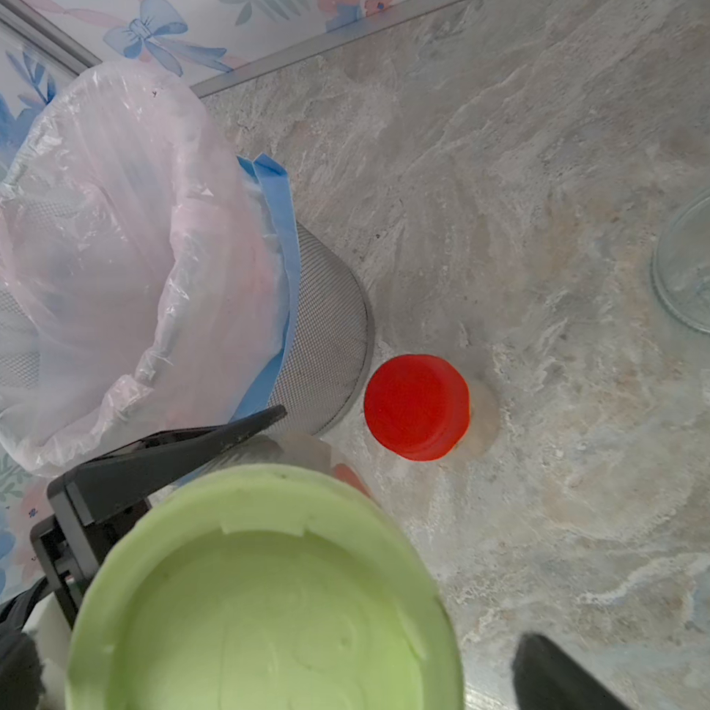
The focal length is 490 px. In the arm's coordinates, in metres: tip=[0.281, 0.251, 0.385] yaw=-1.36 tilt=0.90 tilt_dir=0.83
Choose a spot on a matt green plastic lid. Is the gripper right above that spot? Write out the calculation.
Matt green plastic lid: pixel (267, 687)
Where the gripper would land: (291, 657)
Error right in the picture ≈ -0.005 m
Error up in the picture ≈ -0.006 m
Picture right, in the arm's axes = (cos(yaw), sin(yaw)) = (cos(-1.36), sin(-1.36)) = (0.209, -0.978)
Picture up, in the arm's axes = (-sin(yaw), cos(yaw)) = (0.978, 0.209)
Move = error right × picture right + error up × picture up = -0.005 × (0.209, -0.978) + (-0.006) × (0.978, 0.209) = (-0.007, 0.004) m
New position = tip + move = (0.281, 0.251) + (-0.007, 0.004) = (0.274, 0.255) m
Distance to move = √((-0.007)² + 0.004²) = 0.008 m
Lined up (within 0.02 m)? 0.008 < 0.02, so yes
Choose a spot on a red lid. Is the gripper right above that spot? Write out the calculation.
Red lid: pixel (418, 391)
Where the gripper would land: (291, 657)
Error right in the picture ≈ -0.061 m, after correcting for the viewing angle (in raw pixels, the point is right of the landing spot)
Error up in the picture ≈ 0.097 m
Picture right, in the arm's axes = (cos(yaw), sin(yaw)) = (cos(-1.36), sin(-1.36)) = (0.209, -0.978)
Picture up, in the arm's axes = (-sin(yaw), cos(yaw)) = (0.978, 0.209)
Move = error right × picture right + error up × picture up = -0.061 × (0.209, -0.978) + 0.097 × (0.978, 0.209) = (0.082, 0.080) m
New position = tip + move = (0.281, 0.251) + (0.082, 0.080) = (0.363, 0.331) m
Distance to move = √(0.082² + 0.080²) = 0.115 m
Lined up (within 0.02 m)? 0.115 ≥ 0.02, so no
